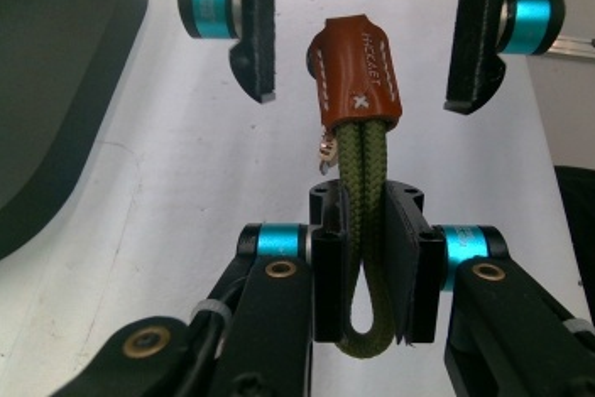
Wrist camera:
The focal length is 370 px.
Q1. I'd like to know the width of the brown leather sleeve. In cm, please.
A1. 1.9 centimeters

Q2. Camera distance of the brown leather sleeve?
A: 9.1 centimeters
B: 6.3 centimeters
A2. A

